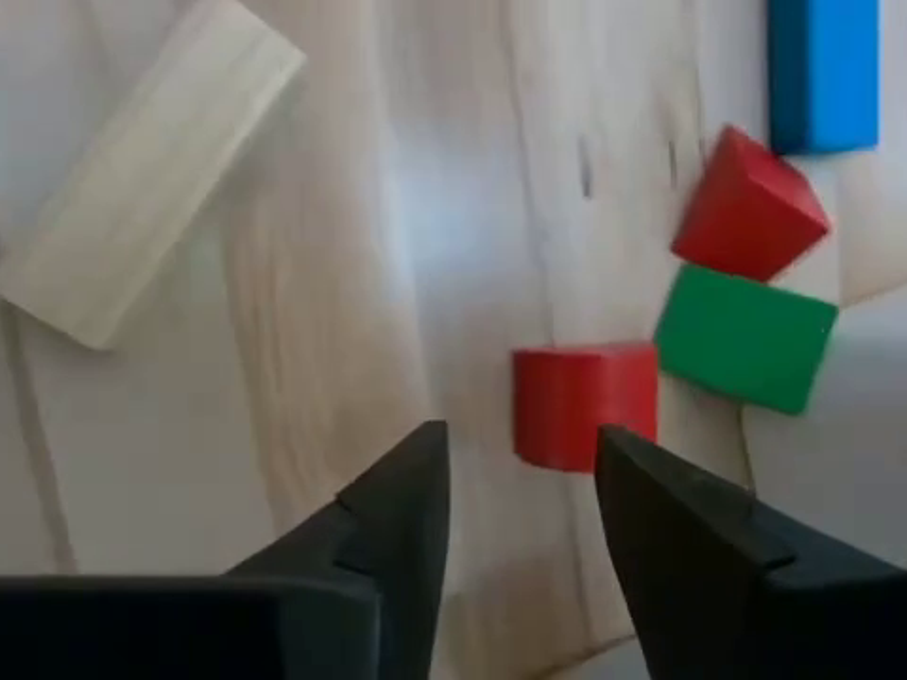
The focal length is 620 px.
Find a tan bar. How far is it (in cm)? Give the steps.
Location: (150, 172)
Opposite edges: (98, 134), (204, 209)
Size in pixels = √((204 - 98)² + (209 - 134)²) = 130 px
Real size ≈ 2.5 cm
Depth = focal length × real size / size in pixels = 620 × 2.5 / 130 = 11.9 cm
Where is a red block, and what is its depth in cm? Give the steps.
Location: (584, 401)
Opposite edges: (513, 407), (656, 407)
Size in pixels = 656 - 513 = 143 px
Real size ≈ 3.6 cm
Depth = focal length × real size / size in pixels = 620 × 3.6 / 143 = 15.6 cm
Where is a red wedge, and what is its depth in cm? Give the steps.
Location: (749, 204)
Opposite edges: (695, 186), (815, 244)
Size in pixels = √((815 - 695)² + (244 - 186)²) = 133 px
Real size ≈ 3.4 cm
Depth = focal length × real size / size in pixels = 620 × 3.4 / 133 = 15.8 cm
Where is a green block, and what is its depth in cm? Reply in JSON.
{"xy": [745, 337], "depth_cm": 15.9}
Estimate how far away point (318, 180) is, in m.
0.145
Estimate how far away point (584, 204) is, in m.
0.163
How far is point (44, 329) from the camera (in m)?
0.133
